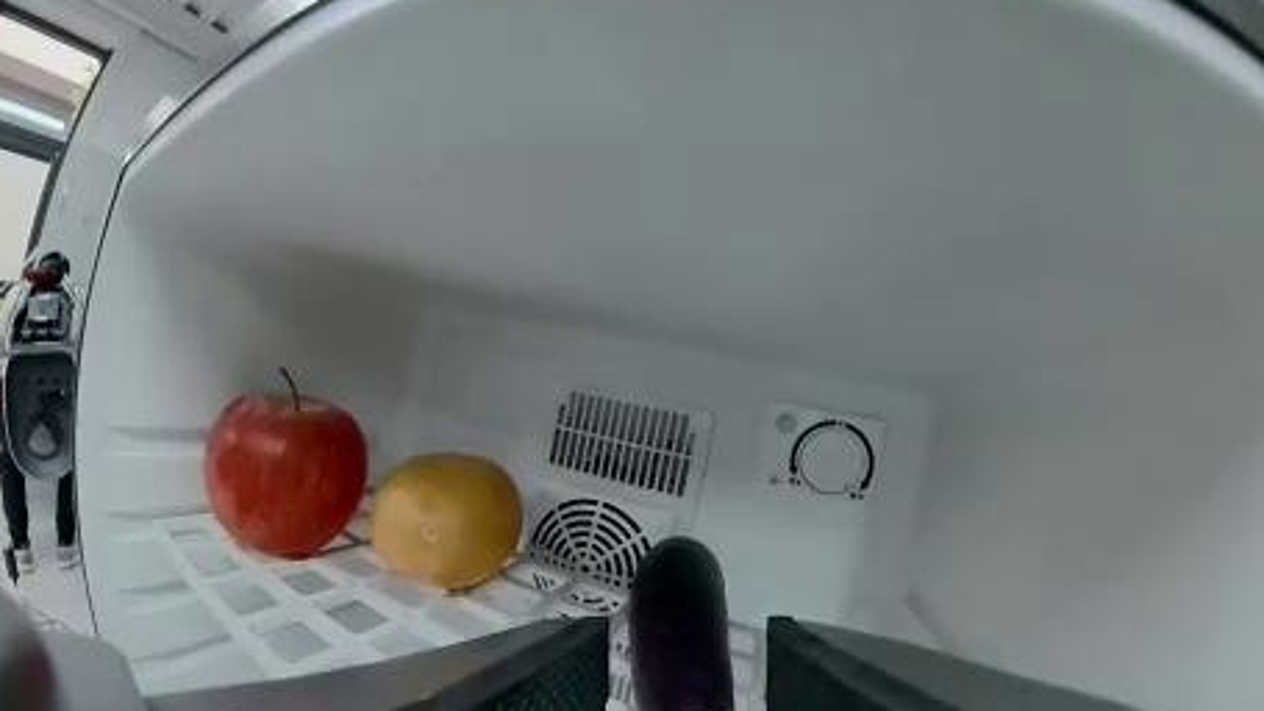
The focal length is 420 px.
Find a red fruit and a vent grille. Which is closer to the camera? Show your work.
Red fruit: at (318, 454), depth ~ 14.6 cm
Vent grille: at (626, 442), depth ~ 24.1 cm
Comparison: 14.6 < 24.1
Closer to the camera: red fruit
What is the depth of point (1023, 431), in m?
0.125
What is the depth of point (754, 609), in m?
0.221
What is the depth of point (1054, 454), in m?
0.105
